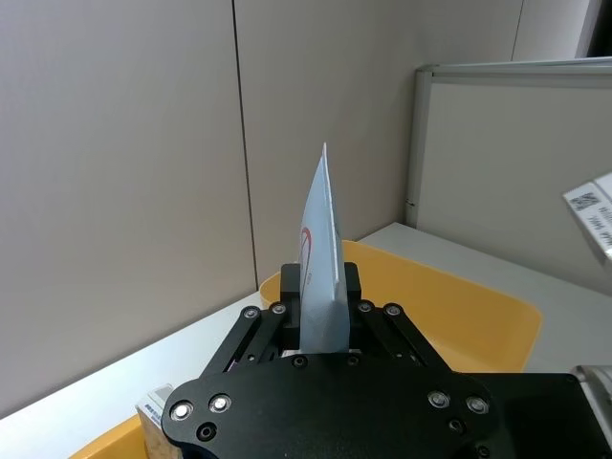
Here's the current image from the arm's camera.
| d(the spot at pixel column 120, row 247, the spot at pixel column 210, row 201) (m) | 0.143 |
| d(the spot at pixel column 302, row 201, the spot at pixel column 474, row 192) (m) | 0.388 |
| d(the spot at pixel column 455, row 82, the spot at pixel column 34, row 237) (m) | 0.770 |
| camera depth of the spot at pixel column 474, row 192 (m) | 0.809 |
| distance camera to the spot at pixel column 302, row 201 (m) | 0.698 |
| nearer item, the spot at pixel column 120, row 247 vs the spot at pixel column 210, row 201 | spot at pixel column 120, row 247 |
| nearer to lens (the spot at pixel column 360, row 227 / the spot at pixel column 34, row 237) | spot at pixel column 34, row 237 |
